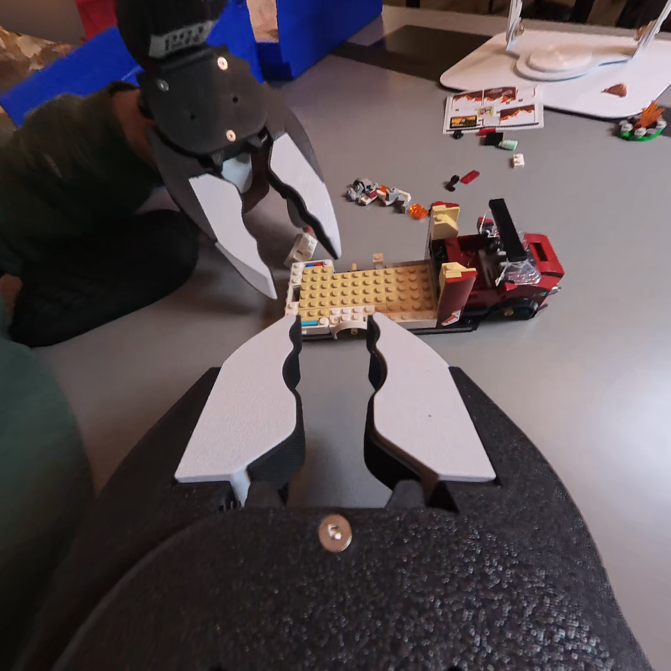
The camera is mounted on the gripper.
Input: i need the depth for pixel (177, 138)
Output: Pixel (177, 138) sits about 0.172 m away.
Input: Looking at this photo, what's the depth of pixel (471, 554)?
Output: I'd estimate 0.047 m.
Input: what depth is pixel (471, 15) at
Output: Looks like 0.457 m.
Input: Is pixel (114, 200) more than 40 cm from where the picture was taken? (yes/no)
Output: No
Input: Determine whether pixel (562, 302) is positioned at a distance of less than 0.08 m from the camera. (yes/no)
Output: No
